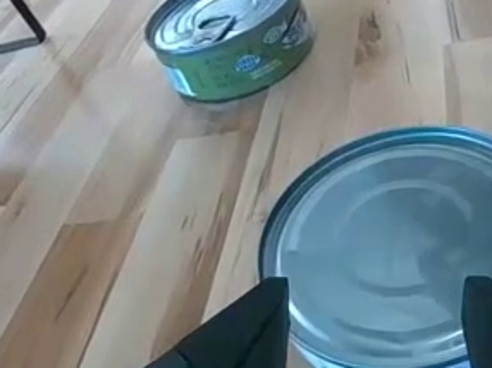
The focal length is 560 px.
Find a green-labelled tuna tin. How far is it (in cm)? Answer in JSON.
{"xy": [231, 30], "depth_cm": 27.4}
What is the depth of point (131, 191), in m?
0.259
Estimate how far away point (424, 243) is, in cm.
15.1
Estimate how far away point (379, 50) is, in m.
0.281
